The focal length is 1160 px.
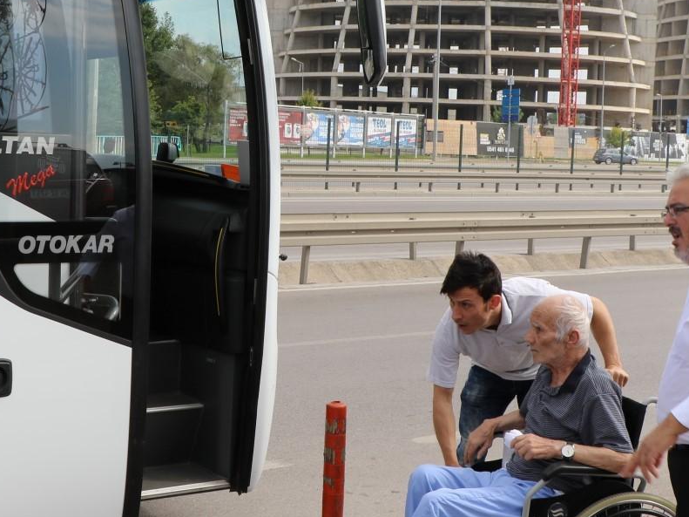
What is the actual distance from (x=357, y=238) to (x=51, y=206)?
1096 centimetres

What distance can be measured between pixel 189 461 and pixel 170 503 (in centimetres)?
83

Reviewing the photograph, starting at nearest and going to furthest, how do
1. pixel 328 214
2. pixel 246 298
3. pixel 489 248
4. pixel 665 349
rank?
1. pixel 246 298
2. pixel 665 349
3. pixel 328 214
4. pixel 489 248

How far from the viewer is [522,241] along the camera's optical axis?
74.5 ft

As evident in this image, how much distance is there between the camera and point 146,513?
19.9ft

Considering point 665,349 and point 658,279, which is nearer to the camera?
point 665,349

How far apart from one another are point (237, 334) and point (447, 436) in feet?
3.42

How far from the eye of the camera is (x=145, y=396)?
15.2ft

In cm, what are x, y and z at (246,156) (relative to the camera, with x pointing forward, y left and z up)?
(537, 46, 47)

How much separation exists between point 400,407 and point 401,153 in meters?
38.4

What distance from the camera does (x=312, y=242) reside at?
14684mm

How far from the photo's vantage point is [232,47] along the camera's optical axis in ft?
17.5

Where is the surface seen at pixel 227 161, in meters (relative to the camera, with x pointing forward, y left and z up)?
(5.47, 0.55, 0.46)

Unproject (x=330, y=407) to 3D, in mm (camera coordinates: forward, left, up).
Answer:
(4954, 62, -628)

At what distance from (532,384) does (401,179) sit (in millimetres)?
33047

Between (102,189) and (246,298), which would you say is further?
(246,298)

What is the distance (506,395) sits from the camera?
5540 mm

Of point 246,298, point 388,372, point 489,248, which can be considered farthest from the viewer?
point 489,248

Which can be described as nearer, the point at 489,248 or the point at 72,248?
the point at 72,248

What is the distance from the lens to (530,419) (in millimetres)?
4676

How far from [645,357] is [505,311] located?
6.37 m

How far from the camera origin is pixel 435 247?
68.1ft

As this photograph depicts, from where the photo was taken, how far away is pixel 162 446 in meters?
5.38
